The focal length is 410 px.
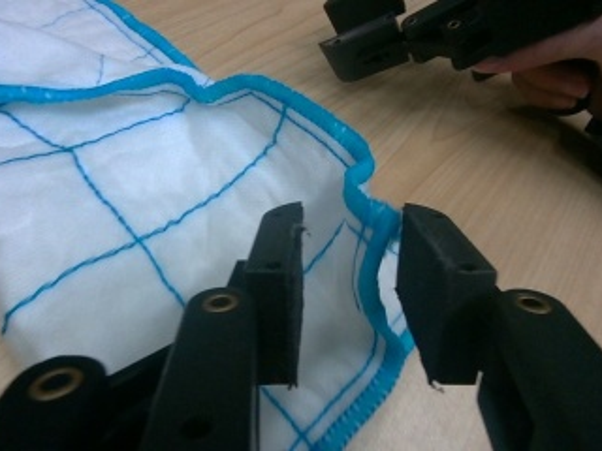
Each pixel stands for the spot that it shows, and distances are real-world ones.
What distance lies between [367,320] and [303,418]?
3.8cm

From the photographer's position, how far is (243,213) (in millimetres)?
158

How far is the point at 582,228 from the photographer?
20.7 centimetres

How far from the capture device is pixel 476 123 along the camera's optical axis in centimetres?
23.7

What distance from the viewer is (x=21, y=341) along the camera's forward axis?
0.378ft

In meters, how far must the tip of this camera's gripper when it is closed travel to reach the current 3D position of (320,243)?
0.04

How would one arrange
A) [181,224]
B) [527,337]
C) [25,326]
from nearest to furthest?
1. [527,337]
2. [25,326]
3. [181,224]

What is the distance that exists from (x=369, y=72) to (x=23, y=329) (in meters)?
0.18

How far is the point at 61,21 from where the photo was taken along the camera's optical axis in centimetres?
21.0

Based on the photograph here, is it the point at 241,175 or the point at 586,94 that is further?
the point at 586,94

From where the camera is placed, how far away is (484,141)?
22.9cm

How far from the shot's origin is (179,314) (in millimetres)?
135

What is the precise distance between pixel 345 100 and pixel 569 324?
182 millimetres

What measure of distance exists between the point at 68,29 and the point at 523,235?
0.817 ft

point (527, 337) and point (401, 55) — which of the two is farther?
point (401, 55)

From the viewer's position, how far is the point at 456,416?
0.14 metres

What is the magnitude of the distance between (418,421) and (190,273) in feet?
0.31

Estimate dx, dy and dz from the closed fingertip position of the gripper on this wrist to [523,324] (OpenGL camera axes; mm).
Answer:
(22, -8, 50)

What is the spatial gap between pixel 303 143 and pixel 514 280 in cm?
11.2

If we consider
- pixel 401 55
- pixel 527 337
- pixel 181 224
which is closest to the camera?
pixel 527 337

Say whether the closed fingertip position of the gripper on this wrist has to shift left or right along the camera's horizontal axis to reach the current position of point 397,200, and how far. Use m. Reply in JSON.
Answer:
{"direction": "right", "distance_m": 0.033}

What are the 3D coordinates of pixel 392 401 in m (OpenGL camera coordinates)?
(0.032, -0.061, -0.140)

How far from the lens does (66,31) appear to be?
8.15 inches

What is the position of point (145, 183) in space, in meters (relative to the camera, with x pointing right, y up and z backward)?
(-0.058, 0.016, -0.154)

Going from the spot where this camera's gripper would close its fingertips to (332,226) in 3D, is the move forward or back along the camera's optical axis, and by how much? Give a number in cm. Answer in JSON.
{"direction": "forward", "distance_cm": 4.4}

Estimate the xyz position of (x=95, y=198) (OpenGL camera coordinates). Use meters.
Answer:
(-0.070, 0.009, -0.141)
